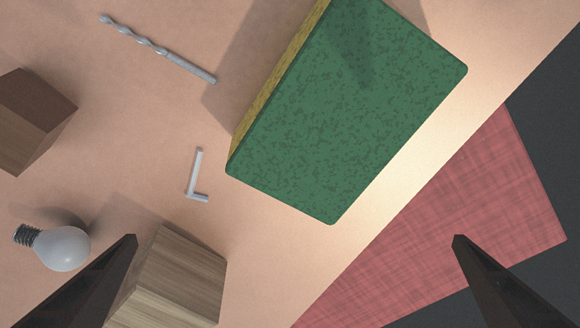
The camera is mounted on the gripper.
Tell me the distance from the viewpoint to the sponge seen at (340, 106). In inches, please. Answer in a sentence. Measured from the camera, the sponge seen at (340, 106) is 6.4 in away.
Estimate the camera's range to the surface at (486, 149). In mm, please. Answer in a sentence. In camera coordinates, the surface at (486, 149) has a depth of 221 mm.
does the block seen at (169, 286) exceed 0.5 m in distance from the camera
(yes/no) no
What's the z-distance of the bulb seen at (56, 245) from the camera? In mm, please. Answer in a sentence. Relative to the camera, the bulb seen at (56, 245) sits at a depth of 215 mm.
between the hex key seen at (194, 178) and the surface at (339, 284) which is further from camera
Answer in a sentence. Between the surface at (339, 284) and the hex key seen at (194, 178), the one that lies farther from the camera is the surface at (339, 284).
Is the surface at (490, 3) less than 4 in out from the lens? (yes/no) no
